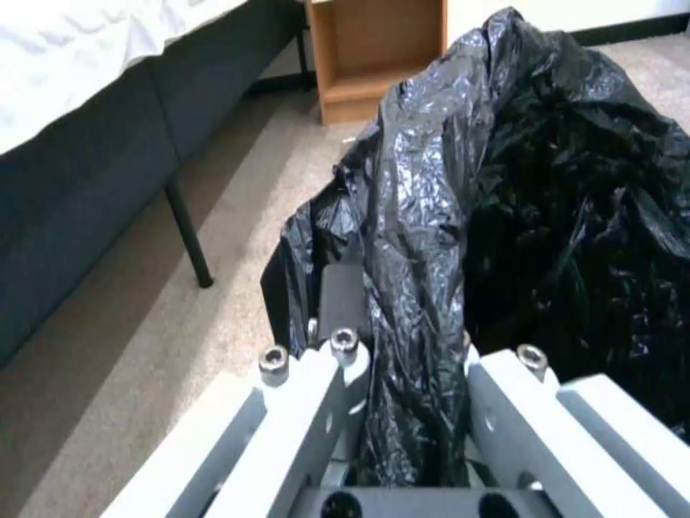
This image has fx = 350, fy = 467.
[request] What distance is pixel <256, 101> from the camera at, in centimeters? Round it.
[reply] 148 centimeters
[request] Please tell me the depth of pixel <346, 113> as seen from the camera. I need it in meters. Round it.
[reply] 1.15 meters
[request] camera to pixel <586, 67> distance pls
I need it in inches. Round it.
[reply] 6 inches
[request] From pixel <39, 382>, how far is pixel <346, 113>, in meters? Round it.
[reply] 0.92 meters
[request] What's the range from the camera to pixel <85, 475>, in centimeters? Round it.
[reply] 46 centimeters
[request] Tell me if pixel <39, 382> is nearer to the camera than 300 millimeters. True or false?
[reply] false
